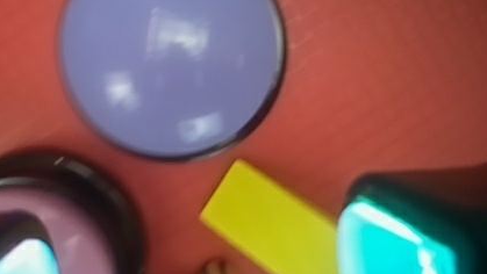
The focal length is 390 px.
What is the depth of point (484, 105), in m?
0.169
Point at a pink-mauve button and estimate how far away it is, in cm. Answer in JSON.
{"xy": [76, 260], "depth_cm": 13.7}
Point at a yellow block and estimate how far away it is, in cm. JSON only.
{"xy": [278, 233], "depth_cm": 15.3}
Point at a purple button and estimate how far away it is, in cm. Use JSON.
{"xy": [173, 47], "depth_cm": 13.2}
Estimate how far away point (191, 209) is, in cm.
17.0
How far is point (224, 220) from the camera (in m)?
0.159
